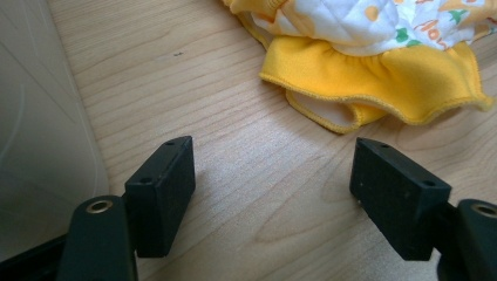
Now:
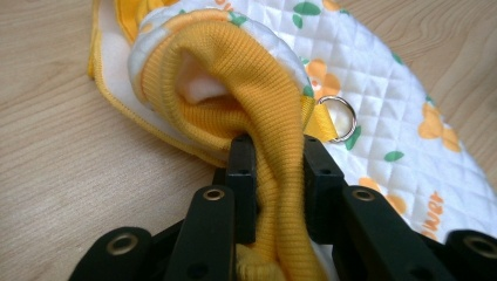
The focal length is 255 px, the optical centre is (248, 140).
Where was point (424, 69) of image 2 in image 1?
out of view
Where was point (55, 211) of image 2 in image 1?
[167, 10]
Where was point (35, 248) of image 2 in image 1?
[159, 24]
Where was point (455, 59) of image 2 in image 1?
out of view
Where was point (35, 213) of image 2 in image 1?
[157, 11]
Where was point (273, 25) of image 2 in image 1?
out of view
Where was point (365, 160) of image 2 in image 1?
out of view
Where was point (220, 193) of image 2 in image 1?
on the gripper
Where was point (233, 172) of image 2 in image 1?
on the gripper
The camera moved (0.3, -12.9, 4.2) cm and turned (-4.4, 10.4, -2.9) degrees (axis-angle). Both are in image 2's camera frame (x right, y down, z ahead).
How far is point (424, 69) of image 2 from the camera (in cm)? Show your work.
Same point in image 1: out of view, so can't triangulate
Estimated depth ≈ 18.4 cm
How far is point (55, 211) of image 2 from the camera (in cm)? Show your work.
Same point in image 1: (167, 10)
Lens distortion: small
Corrected for the turn = (167, 10) rotated by (4.4, -10.4, 2.9) degrees = (115, -33)
Shift in y = -33 - 211 = -244 px
Pixels from centre = -33 - 140 = -173 px
Depth = (focal length × move down - pixels from centre × move ahead) / shift = (255 × (-12.9) - (-173) × 4.2) / (-244) = (-3289.5 - (-726.6)) / (-244) = -2562.9 / (-244) = 10.5 cm
